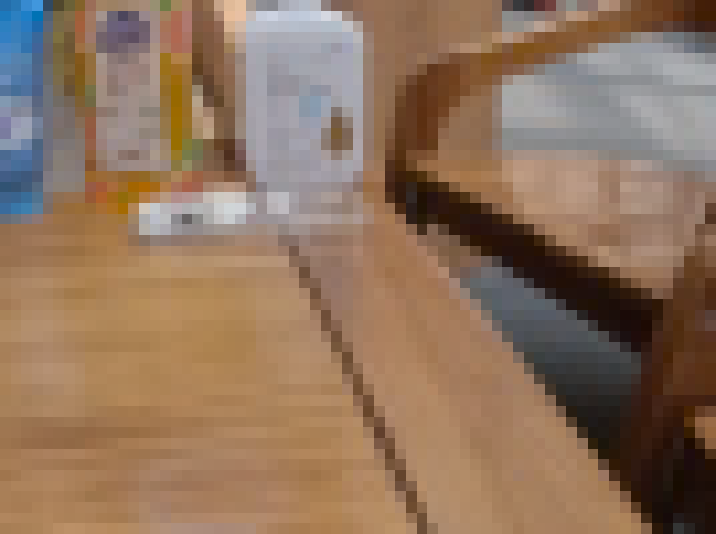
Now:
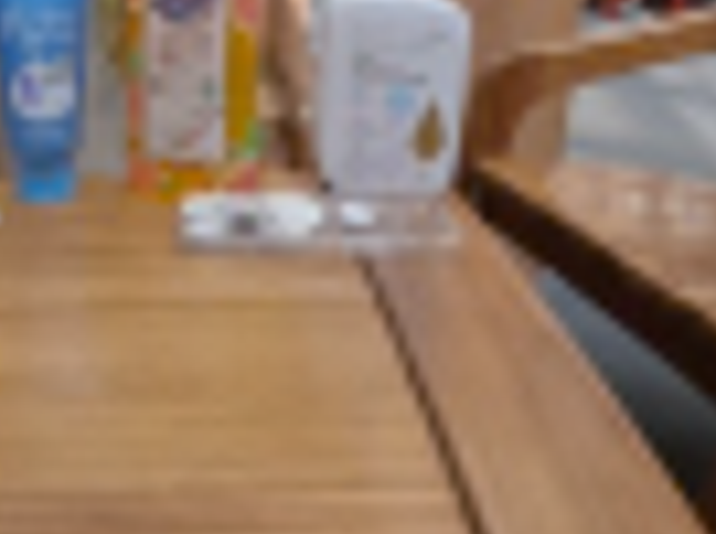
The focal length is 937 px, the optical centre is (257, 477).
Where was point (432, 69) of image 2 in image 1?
[334, 78]
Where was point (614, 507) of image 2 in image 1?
[483, 397]
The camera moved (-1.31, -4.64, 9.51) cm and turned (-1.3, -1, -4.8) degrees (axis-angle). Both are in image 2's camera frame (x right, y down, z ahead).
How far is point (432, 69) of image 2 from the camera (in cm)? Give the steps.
In image 1: (334, 78)
Lens distortion: too large to triangulate
Estimated depth: about 49.6 cm
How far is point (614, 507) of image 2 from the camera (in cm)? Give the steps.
In image 1: (483, 397)
Lens distortion: too large to triangulate
Estimated depth: about 30.7 cm
